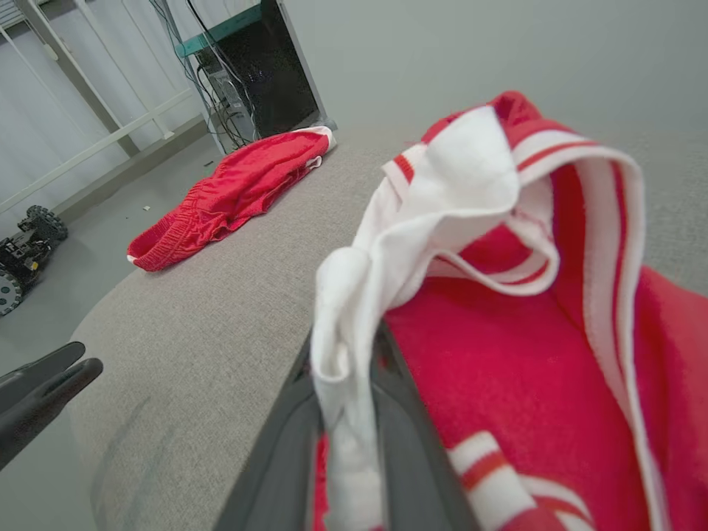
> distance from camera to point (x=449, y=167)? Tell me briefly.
Somewhere near 3.9 inches.
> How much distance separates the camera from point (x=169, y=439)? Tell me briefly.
8.4 inches from the camera.
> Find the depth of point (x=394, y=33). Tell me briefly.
That's 27.9 inches.
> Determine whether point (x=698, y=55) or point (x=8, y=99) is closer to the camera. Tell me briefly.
That would be point (x=698, y=55).
